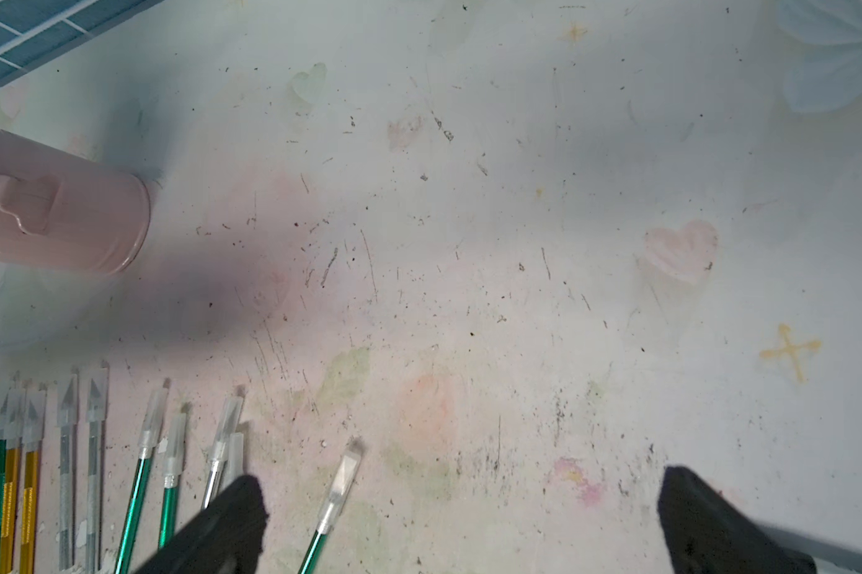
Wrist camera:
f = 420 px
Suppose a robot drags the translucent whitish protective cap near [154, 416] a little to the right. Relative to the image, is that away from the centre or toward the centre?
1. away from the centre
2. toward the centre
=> 2
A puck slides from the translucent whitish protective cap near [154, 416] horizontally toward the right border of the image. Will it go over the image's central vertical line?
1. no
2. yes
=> 2
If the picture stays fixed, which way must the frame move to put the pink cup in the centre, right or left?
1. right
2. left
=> 2
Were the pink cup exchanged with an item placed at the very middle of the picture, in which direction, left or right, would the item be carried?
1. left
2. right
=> 1
